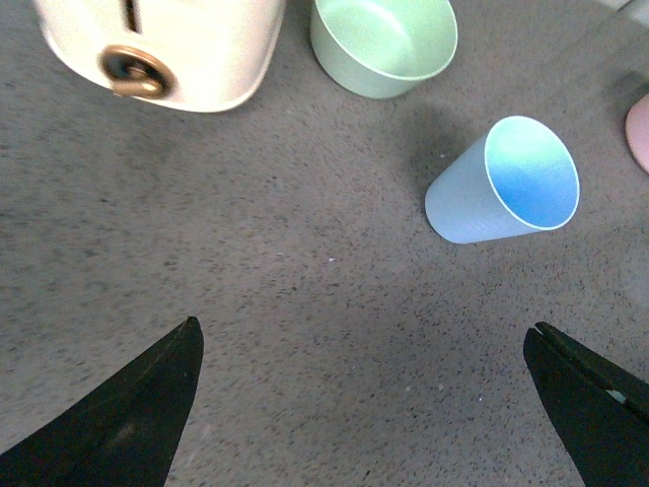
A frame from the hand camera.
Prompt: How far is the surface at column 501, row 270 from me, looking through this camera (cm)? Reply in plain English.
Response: Close to 33.3 cm.

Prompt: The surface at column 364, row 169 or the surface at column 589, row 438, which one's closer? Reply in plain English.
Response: The surface at column 589, row 438, by the look of it.

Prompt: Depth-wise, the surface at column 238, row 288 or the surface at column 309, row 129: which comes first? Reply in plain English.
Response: Going with the surface at column 238, row 288.

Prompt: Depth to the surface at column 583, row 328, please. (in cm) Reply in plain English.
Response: Maybe 34.5 cm.

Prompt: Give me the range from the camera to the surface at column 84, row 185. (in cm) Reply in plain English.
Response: That's 23.9 cm.

